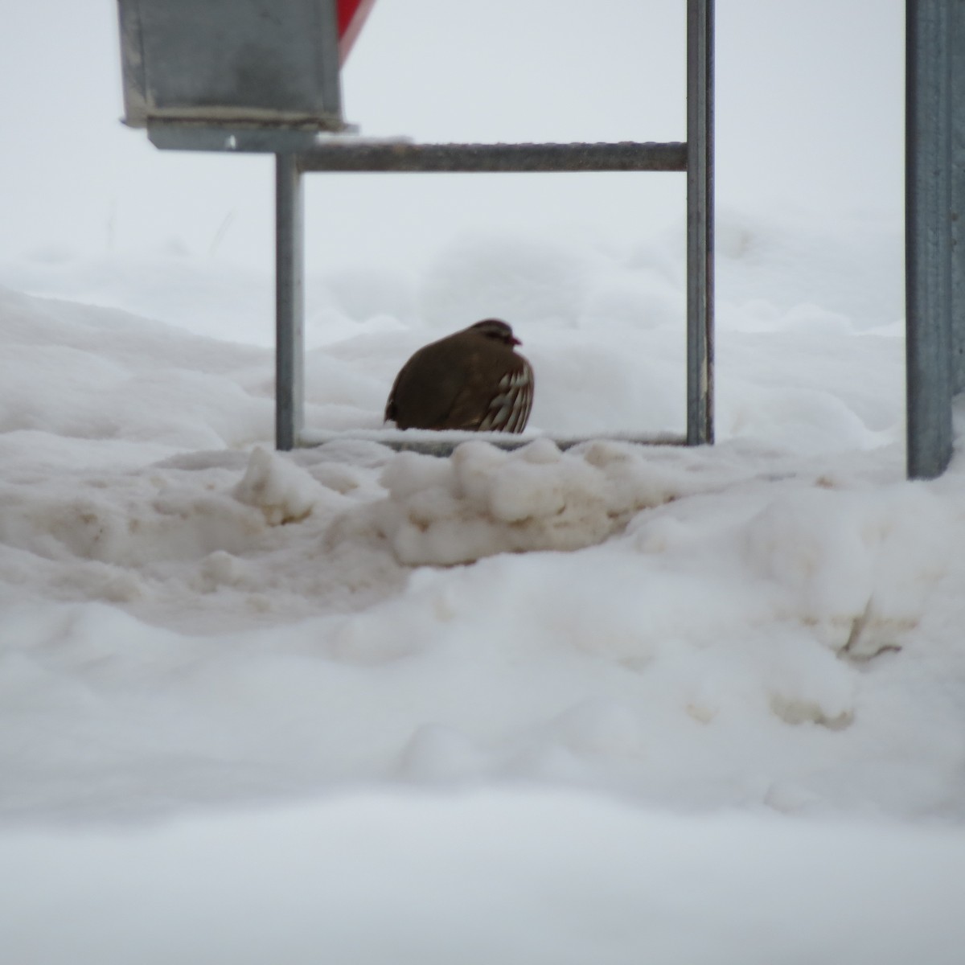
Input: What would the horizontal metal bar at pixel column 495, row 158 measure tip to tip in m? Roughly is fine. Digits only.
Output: 0.6
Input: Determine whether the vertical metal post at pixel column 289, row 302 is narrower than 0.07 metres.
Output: yes
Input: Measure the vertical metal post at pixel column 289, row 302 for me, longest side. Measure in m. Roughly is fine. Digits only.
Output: 0.5
